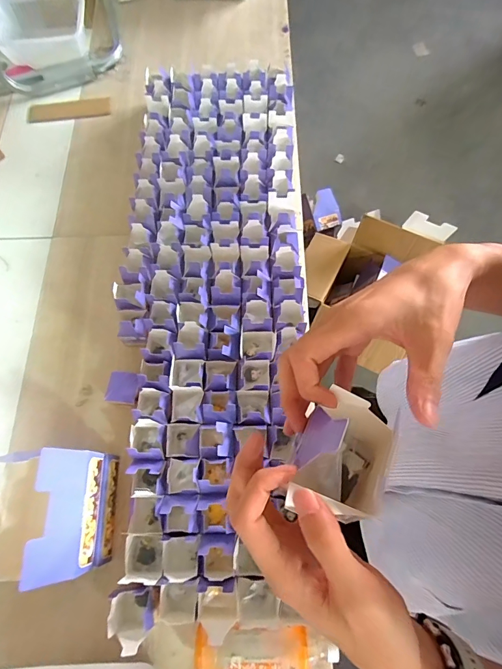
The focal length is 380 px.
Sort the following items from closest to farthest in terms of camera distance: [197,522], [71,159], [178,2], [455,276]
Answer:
[455,276] → [197,522] → [71,159] → [178,2]

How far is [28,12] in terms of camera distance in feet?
3.732

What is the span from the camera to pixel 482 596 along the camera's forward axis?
0.946 feet

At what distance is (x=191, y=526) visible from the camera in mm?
619

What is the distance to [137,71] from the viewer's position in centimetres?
113.8

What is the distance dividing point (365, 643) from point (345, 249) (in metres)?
1.285

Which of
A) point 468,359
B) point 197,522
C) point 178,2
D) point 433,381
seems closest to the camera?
point 433,381

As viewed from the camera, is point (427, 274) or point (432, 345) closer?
point (432, 345)

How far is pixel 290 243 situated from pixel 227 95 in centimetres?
42.4

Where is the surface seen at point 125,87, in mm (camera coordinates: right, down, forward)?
(-359, -706, 1102)

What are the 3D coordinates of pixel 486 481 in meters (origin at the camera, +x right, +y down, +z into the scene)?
(0.183, 0.114, 0.292)

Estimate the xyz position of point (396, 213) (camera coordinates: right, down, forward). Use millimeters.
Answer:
(776, -645, 2062)

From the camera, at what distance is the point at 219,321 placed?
0.722 metres

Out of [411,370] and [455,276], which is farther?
[455,276]

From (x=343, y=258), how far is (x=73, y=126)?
0.928 m

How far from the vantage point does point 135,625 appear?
1.873 ft

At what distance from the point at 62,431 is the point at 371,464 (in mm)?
667

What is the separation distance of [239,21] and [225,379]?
1.076 meters

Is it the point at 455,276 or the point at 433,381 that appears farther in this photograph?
the point at 455,276

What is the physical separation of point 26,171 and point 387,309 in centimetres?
110.8

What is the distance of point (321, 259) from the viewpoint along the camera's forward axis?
1354 millimetres

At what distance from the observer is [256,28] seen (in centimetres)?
114.9

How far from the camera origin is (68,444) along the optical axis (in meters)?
0.740
